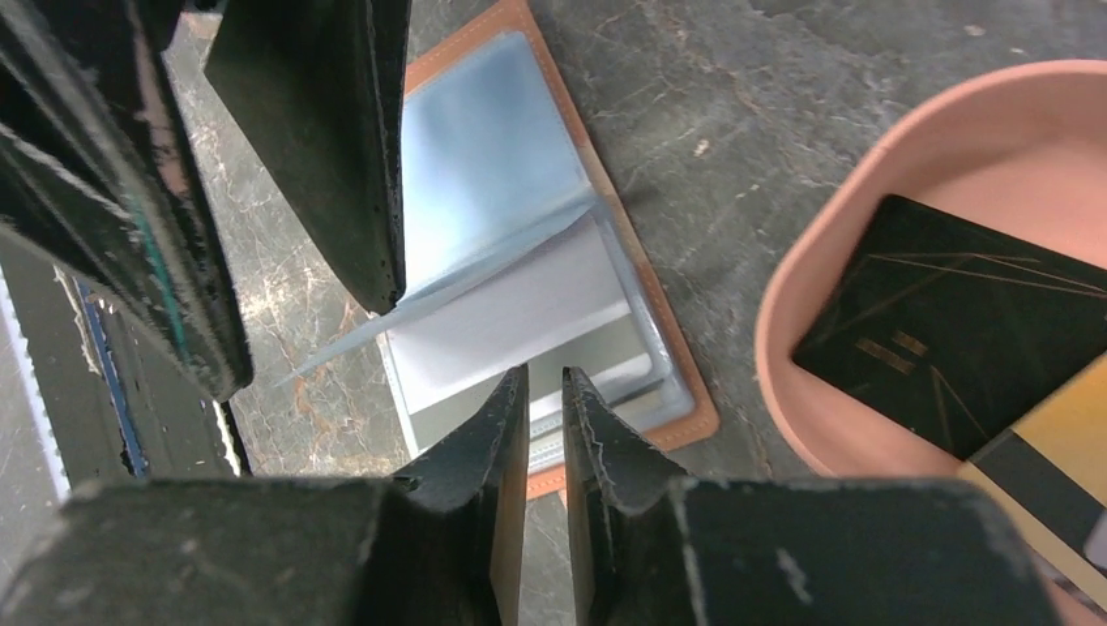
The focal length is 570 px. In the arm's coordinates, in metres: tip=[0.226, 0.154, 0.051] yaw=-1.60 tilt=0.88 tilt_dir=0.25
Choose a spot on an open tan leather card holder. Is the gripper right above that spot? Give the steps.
Open tan leather card holder: at (521, 307)
Spot straight below the gripper: (586, 357)
Offset right in the picture ≈ -0.017 m
Offset up in the picture ≈ 0.019 m
Picture right, in the arm's axes = (cos(yaw), sin(yaw)) = (cos(-1.60), sin(-1.60)) = (-0.029, -1.000)
Picture up, in the arm's axes = (-sin(yaw), cos(yaw)) = (1.000, -0.029)
Move = offset right × picture right + offset up × picture up = -0.017 × (-0.029, -1.000) + 0.019 × (1.000, -0.029) = (0.019, 0.016) m
New position = tip + move = (0.226, 0.154) + (0.019, 0.016) = (0.245, 0.170) m
Distance to move = √(0.019² + 0.016²) = 0.025 m
Lined up (within 0.02 m)? 0.025 ≥ 0.02, so no
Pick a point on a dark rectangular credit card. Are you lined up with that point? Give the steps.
Dark rectangular credit card: at (952, 327)
Spot straight below the gripper: (586, 357)
Offset right in the picture ≈ 0.104 m
Offset up in the picture ≈ 0.014 m
Picture right, in the arm's axes = (cos(yaw), sin(yaw)) = (cos(-1.60), sin(-1.60)) = (-0.029, -1.000)
Picture up, in the arm's axes = (-sin(yaw), cos(yaw)) = (1.000, -0.029)
Move = offset right × picture right + offset up × picture up = 0.104 × (-0.029, -1.000) + 0.014 × (1.000, -0.029) = (0.011, -0.104) m
New position = tip + move = (0.226, 0.154) + (0.011, -0.104) = (0.237, 0.050) m
Distance to move = √(0.011² + (-0.104)²) = 0.105 m
Lined up (within 0.02 m)? 0.105 ≥ 0.02, so no
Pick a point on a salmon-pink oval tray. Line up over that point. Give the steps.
Salmon-pink oval tray: at (816, 249)
Spot straight below the gripper: (586, 357)
Offset right in the picture ≈ 0.066 m
Offset up in the picture ≈ 0.034 m
Picture right, in the arm's axes = (cos(yaw), sin(yaw)) = (cos(-1.60), sin(-1.60)) = (-0.029, -1.000)
Picture up, in the arm's axes = (-sin(yaw), cos(yaw)) = (1.000, -0.029)
Move = offset right × picture right + offset up × picture up = 0.066 × (-0.029, -1.000) + 0.034 × (1.000, -0.029) = (0.032, -0.067) m
New position = tip + move = (0.226, 0.154) + (0.032, -0.067) = (0.258, 0.087) m
Distance to move = √(0.032² + (-0.067)²) = 0.074 m
Already lined up (within 0.02 m)? 0.074 ≥ 0.02, so no
